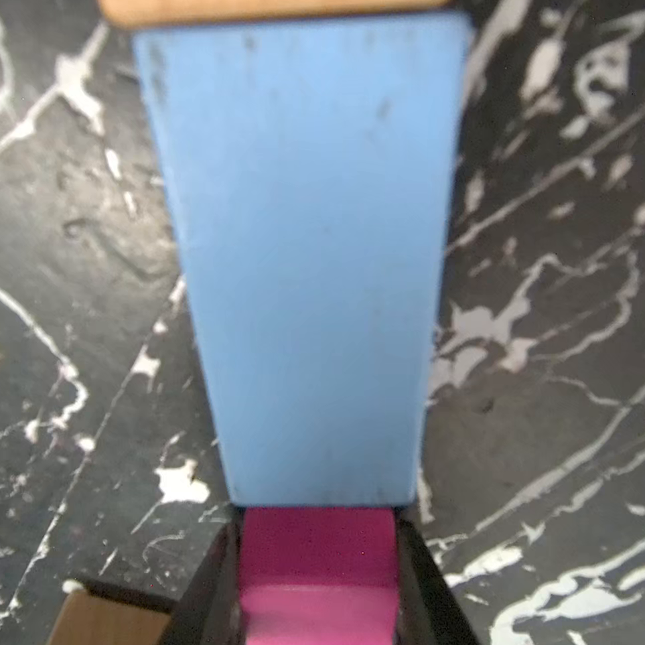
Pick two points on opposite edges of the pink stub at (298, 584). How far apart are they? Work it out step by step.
Physical size ~ 2.8 cm
Edge pixels: (239, 584), (396, 584)
Apparent size = 396 - 239 = 157 px
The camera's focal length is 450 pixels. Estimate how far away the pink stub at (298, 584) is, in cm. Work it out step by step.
Depth = focal length * physical size / apparent size = 450 * 2.8 / 157 = 8.0 cm
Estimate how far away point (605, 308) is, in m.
0.07
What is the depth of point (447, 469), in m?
0.09
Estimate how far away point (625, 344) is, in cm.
7.2
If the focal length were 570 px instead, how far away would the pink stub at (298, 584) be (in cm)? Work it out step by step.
Depth = focal length * physical size / apparent size = 570 * 2.8 / 157 = 10.2 cm
